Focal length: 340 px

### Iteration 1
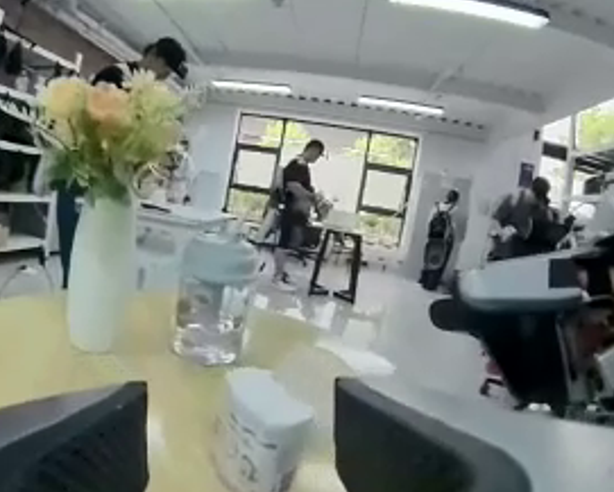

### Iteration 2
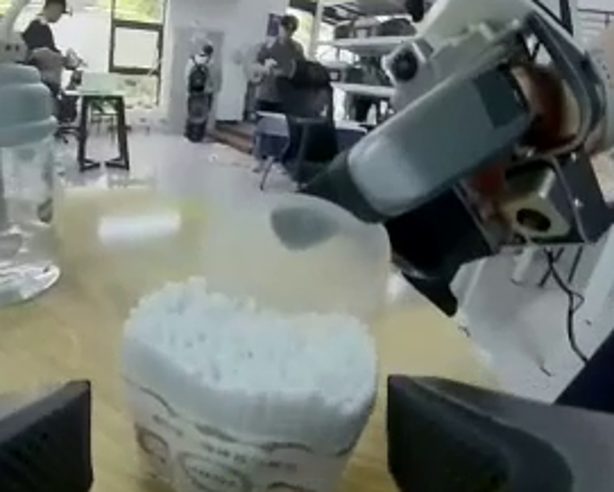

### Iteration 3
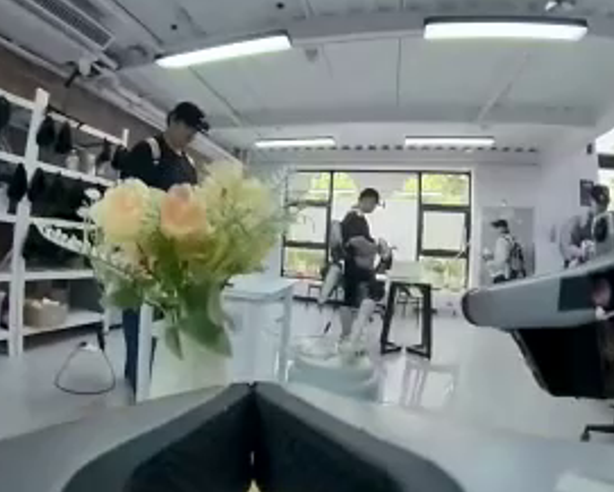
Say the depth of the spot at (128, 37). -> 266 cm.
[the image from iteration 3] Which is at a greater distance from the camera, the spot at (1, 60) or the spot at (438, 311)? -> The spot at (438, 311).
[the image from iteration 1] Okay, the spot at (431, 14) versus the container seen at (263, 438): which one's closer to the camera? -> The container seen at (263, 438).
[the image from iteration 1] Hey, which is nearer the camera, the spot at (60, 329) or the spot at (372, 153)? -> The spot at (60, 329).
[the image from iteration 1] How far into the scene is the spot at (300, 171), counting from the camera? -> 369 cm.
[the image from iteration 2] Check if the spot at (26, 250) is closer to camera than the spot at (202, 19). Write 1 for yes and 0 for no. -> 1
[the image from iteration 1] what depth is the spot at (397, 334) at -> 303 cm.
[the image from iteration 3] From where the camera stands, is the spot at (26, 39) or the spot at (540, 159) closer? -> The spot at (26, 39).
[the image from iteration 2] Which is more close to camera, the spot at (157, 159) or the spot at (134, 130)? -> The spot at (157, 159).
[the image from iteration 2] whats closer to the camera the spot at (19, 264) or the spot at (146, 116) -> The spot at (19, 264).
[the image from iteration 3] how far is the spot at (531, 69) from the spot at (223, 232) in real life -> 426 cm.
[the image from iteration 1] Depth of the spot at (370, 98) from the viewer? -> 490 cm.
